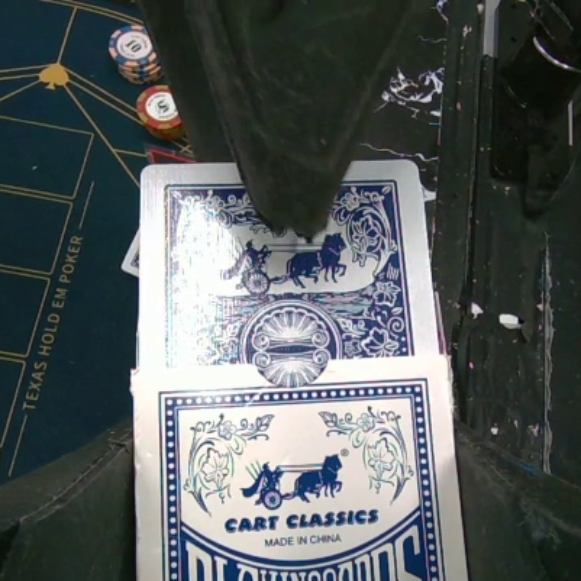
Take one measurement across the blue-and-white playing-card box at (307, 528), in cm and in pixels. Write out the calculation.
True span ≈ 6.2 cm
Opposite edges: (138, 532), (461, 525)
Span in the image = √((461 − 138)² + (532 − 525)²) = 323 px
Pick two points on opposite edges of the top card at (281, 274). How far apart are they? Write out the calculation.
True span ≈ 6.2 cm
Opposite edges: (141, 276), (429, 272)
Span in the image = √((429 − 141)² + (276 − 272)²) = 288 px
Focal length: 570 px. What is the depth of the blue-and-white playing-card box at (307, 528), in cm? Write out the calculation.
Distance from the camera = focal length × true span ÷ span in the image = 570 × 6.2 ÷ 323 = 10.9 cm
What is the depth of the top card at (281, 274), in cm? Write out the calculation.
Distance from the camera = focal length × true span ÷ span in the image = 570 × 6.2 ÷ 288 = 12.3 cm
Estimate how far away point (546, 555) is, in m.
0.068
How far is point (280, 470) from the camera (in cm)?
11.2
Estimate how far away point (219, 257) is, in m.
0.123
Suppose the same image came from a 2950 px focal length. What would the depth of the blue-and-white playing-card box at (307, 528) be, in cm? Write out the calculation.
Distance from the camera = focal length × true span ÷ span in the image = 2950 × 6.2 ÷ 323 = 56.6 cm
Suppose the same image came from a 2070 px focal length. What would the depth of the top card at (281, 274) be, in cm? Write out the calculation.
Distance from the camera = focal length × true span ÷ span in the image = 2070 × 6.2 ÷ 288 = 44.6 cm
